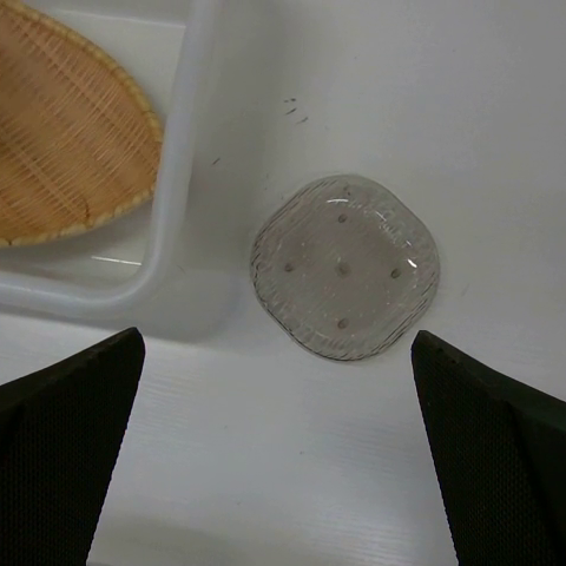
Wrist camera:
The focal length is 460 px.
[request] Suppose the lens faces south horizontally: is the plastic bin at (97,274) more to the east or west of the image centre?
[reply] East
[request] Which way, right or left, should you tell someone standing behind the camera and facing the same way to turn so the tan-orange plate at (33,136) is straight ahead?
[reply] Left
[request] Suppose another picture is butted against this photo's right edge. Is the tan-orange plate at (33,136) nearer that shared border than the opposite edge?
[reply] No
